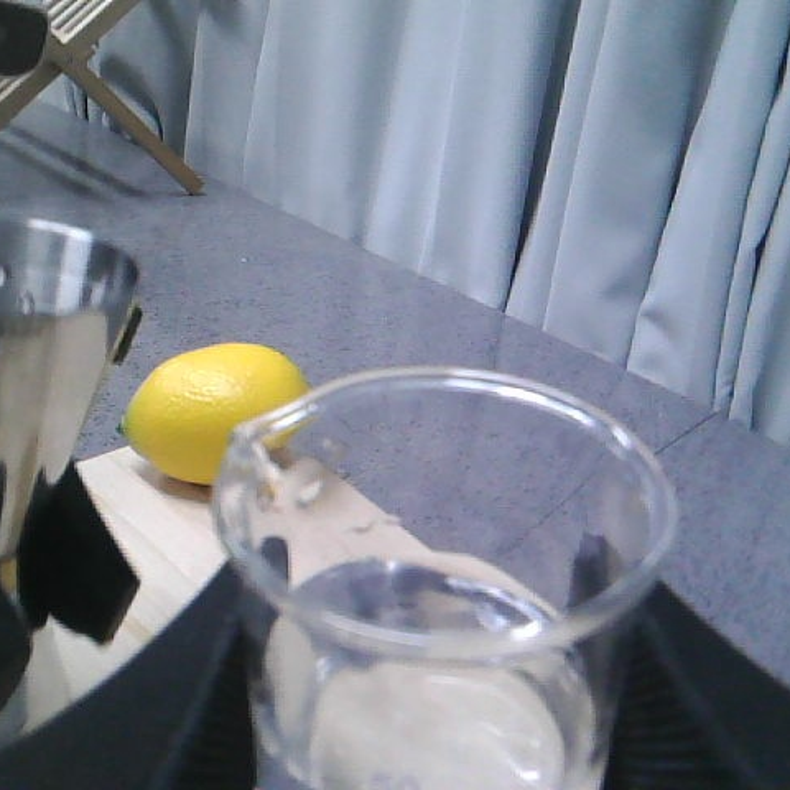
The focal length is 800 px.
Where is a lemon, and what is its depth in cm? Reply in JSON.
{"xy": [185, 412], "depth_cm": 35.8}
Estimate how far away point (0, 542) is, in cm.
15.1
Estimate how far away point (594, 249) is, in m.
0.650
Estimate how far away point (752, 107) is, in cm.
54.2
